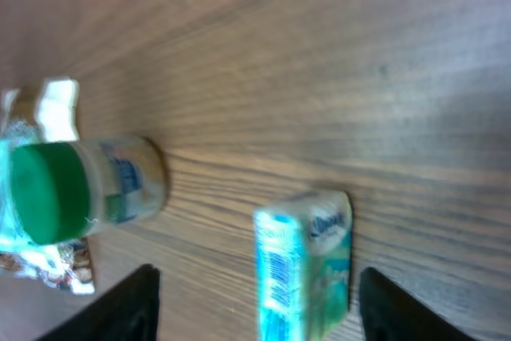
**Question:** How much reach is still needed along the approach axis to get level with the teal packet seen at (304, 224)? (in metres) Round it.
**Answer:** 0.03

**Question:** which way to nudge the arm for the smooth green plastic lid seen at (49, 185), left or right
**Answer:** left

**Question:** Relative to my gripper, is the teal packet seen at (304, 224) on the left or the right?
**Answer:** right

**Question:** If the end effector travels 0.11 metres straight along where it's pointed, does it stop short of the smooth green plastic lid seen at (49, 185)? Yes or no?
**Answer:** No.

